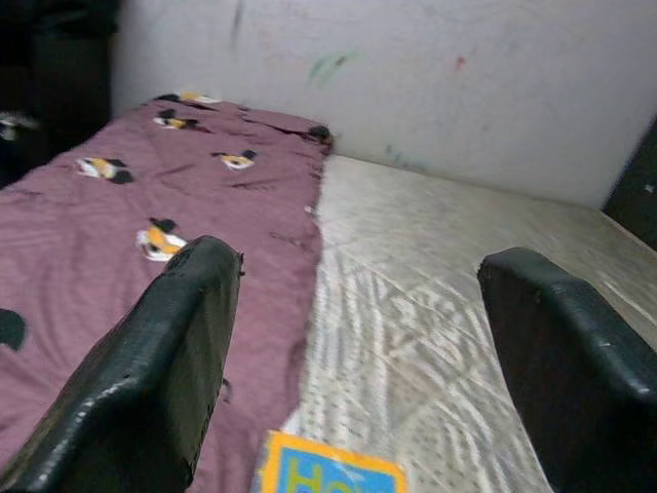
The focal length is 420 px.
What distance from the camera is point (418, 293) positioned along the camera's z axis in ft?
2.709

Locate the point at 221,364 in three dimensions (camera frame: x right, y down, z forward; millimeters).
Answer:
(-23, 26, 90)

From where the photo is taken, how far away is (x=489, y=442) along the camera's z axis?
1.806 ft

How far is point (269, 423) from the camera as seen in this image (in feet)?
1.595

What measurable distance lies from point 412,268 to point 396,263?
0.113 feet

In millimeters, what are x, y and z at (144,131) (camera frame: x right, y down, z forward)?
(-515, -305, 1168)

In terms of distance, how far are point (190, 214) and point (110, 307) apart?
31.7cm

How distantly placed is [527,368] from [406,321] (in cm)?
67.4

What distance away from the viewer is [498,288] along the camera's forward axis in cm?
9.5

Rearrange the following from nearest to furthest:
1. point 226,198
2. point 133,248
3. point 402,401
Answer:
point 402,401
point 133,248
point 226,198

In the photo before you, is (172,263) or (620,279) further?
(620,279)

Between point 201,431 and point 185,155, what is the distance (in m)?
1.108

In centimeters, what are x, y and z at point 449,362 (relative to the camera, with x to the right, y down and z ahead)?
(19.1, 19.2, 67.2)

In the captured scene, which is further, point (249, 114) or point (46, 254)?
point (249, 114)

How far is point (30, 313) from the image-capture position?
0.549 m

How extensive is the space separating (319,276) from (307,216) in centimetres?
19.6

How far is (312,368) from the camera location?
59.9 centimetres

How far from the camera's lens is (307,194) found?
105.3 cm

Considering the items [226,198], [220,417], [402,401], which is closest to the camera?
[220,417]

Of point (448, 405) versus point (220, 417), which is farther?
point (448, 405)

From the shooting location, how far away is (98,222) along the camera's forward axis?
766 millimetres

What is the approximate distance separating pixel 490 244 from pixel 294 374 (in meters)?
0.747

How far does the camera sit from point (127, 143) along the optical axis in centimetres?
107.9
